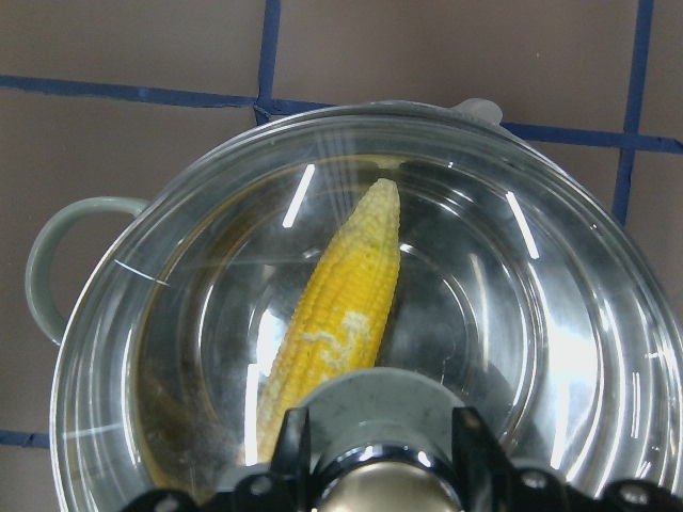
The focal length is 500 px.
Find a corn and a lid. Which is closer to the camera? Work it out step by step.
Corn: pixel (347, 314), depth: about 23.7 cm
Lid: pixel (534, 320), depth: about 27.1 cm
Depths: 23.7 < 27.1
Closer to the camera: corn
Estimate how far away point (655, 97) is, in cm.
32.5
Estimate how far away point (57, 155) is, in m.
0.327
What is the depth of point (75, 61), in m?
0.323
